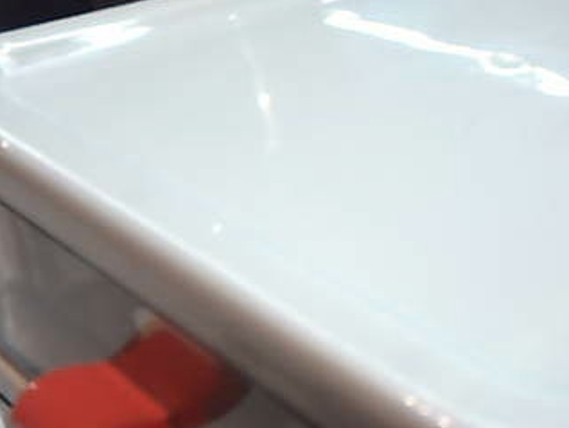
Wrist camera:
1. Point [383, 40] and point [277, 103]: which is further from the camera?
point [383, 40]
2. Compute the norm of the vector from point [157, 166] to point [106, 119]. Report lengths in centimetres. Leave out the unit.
1.7
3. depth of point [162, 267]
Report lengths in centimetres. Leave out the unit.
9.3
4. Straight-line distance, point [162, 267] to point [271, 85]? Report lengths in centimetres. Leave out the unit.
5.0
